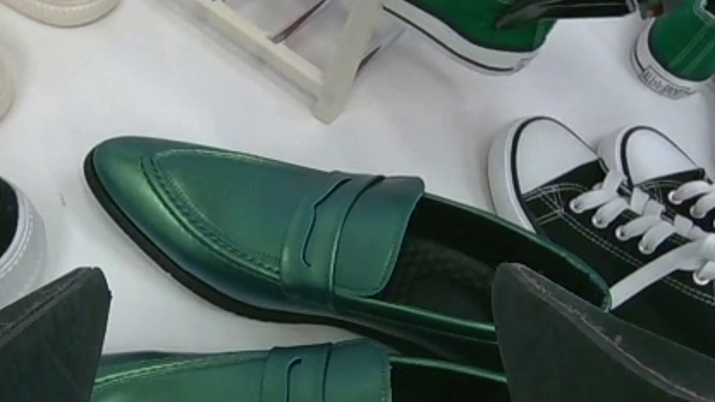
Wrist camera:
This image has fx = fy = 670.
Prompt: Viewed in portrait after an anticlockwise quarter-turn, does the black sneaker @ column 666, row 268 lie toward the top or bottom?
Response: top

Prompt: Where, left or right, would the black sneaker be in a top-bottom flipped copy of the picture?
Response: right

